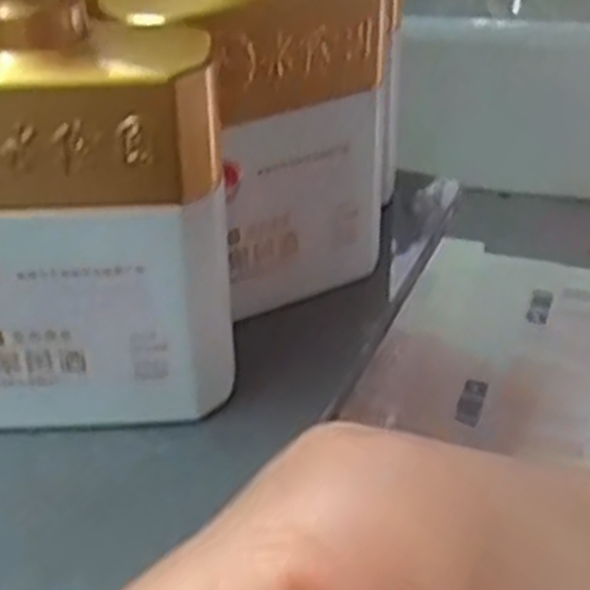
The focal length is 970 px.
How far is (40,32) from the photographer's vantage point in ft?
0.939

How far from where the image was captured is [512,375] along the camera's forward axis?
22.69 inches

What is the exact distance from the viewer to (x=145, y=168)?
29.5cm

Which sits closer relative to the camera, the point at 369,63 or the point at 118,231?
the point at 118,231

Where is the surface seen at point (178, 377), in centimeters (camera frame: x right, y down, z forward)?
(-4.2, 2.9, 34.4)

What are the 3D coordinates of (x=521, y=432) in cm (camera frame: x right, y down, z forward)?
(12.4, 7.5, 53.9)

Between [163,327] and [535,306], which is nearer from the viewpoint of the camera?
[163,327]

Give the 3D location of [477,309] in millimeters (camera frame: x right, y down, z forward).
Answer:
(116, 9, 617)

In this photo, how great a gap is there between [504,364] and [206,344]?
283 mm

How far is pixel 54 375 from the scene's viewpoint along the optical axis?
0.340 metres

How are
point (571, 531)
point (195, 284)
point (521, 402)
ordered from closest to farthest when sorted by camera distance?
point (571, 531), point (195, 284), point (521, 402)

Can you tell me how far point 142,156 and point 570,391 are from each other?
0.354 meters

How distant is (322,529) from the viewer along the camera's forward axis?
4.42 inches

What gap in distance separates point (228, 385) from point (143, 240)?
0.081 meters

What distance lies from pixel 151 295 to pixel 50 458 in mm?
71

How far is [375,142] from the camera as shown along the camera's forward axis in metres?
0.401

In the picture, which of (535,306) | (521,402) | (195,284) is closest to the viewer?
(195,284)

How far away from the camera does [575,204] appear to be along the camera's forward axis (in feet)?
2.419

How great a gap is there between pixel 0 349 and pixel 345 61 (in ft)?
0.544

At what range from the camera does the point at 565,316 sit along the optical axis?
61.6 cm

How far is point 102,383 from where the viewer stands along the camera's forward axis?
0.343 metres

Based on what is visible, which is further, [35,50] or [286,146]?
[286,146]

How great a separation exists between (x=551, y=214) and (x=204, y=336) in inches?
17.96
